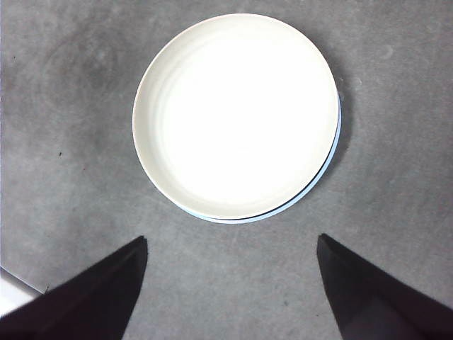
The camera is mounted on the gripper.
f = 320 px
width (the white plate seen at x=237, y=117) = 0.21 meters.
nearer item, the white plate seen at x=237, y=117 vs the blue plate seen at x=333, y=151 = The blue plate.
